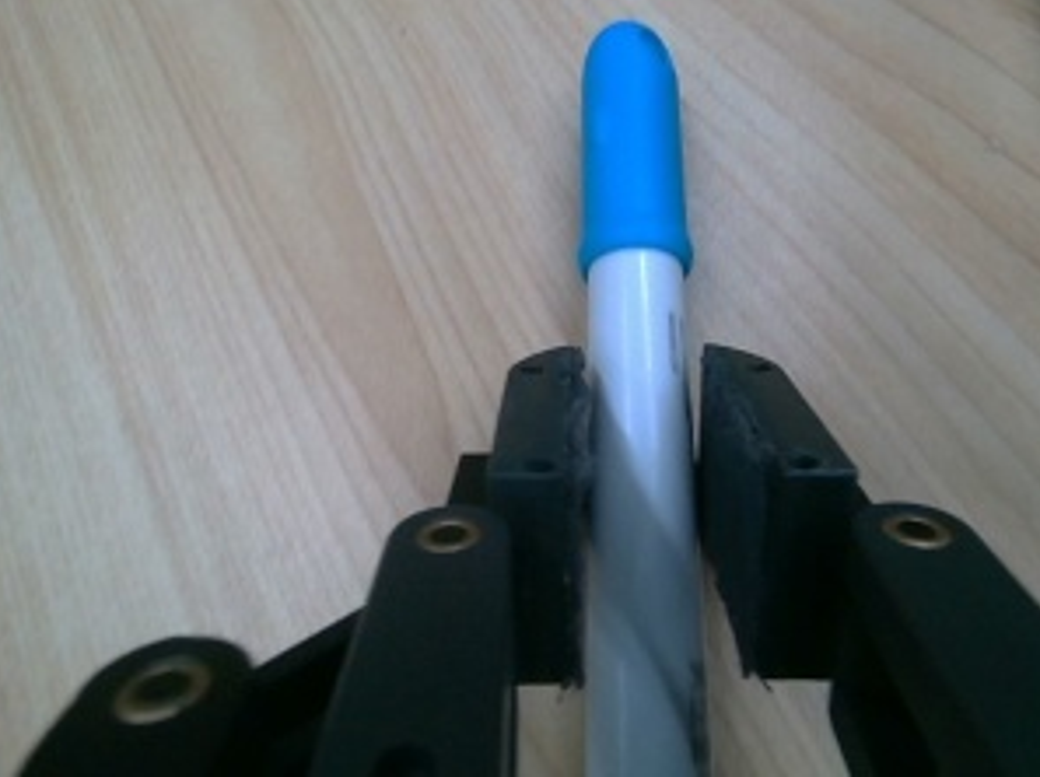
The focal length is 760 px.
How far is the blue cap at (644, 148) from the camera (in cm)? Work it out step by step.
True span ≈ 1.3 cm
Opposite edges: (583, 148), (681, 148)
Apparent span = 681 - 583 = 98 px
Depth = focal length * true span / apparent span = 760 * 1.3 / 98 = 10.1 cm
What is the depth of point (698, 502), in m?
0.088
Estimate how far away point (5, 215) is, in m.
0.130
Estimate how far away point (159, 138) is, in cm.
13.7
